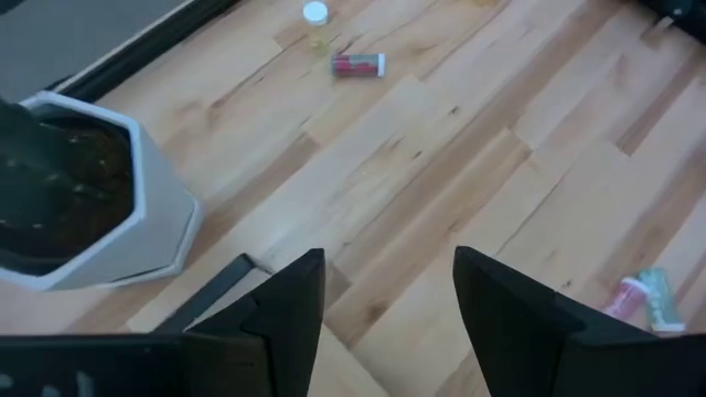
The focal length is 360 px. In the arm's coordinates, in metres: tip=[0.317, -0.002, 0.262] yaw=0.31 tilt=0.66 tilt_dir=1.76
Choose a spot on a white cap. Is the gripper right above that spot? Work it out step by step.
White cap: at (312, 18)
Where the gripper would land: (344, 299)
Error right in the picture ≈ -0.039 m
Error up in the picture ≈ 0.293 m
Picture right, in the arm's axes = (cos(yaw), sin(yaw)) = (cos(0.31), sin(0.31)) = (0.952, 0.305)
Picture up, in the arm's axes = (-sin(yaw), cos(yaw)) = (-0.305, 0.952)
Move = error right · picture right + error up · picture up = -0.039 · (0.952, 0.305) + 0.293 · (-0.305, 0.952) = (-0.126, 0.267) m
New position = tip + move = (0.317, -0.002) + (-0.126, 0.267) = (0.191, 0.265) m
Distance to move = √((-0.126)² + 0.267²) = 0.295 m
Lined up (within 0.02 m)? 0.295 ≥ 0.02, so no
